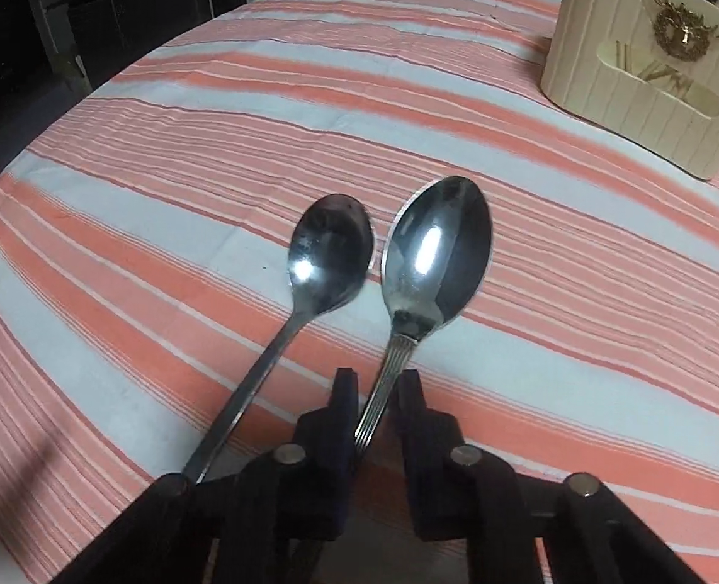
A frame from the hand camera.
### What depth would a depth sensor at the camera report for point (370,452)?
116 millimetres.

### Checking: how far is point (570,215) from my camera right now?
168 millimetres.

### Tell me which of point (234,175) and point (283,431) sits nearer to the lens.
Point (283,431).

